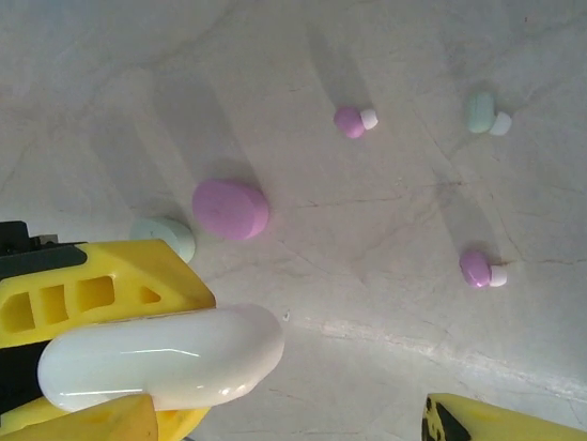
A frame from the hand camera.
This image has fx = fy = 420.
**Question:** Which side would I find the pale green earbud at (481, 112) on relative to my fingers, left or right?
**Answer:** Right.

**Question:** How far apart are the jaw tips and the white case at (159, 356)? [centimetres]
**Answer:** Approximately 3.2 centimetres.

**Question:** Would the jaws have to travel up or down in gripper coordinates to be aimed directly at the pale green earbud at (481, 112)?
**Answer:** Up.

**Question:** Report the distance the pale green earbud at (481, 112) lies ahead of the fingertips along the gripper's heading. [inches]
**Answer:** Approximately 6.7 inches.

